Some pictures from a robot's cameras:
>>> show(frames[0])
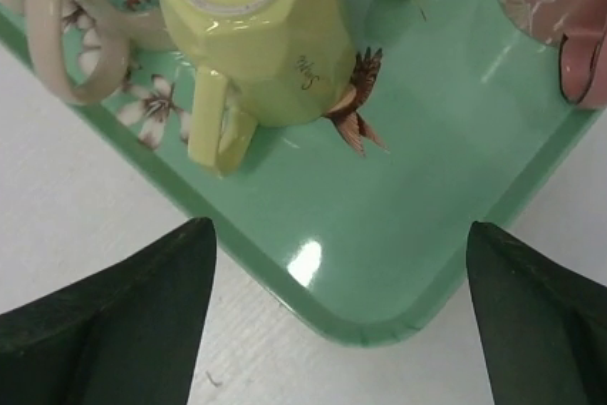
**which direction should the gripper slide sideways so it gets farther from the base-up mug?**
right

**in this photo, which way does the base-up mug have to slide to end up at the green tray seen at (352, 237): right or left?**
right

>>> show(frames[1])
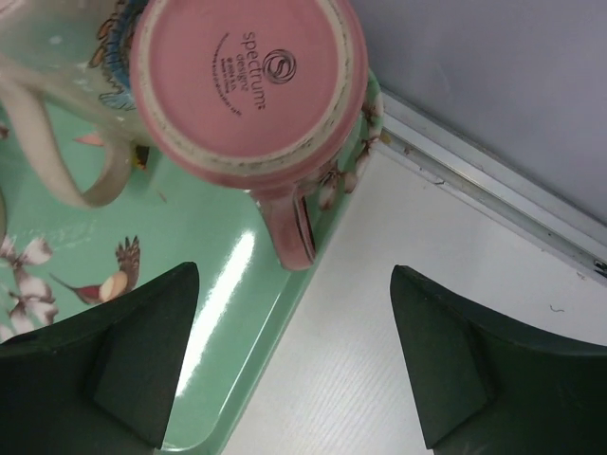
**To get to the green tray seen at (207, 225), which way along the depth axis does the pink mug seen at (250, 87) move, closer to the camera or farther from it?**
farther

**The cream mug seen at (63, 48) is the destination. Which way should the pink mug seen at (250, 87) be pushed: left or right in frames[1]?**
left

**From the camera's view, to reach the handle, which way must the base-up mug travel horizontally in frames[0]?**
right

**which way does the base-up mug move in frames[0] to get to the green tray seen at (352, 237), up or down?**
down

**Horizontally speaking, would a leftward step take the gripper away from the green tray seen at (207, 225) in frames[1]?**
no

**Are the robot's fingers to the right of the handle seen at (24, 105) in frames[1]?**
yes

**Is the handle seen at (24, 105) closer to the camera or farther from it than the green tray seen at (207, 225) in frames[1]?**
closer

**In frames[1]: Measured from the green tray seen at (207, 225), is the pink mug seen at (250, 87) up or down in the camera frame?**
up

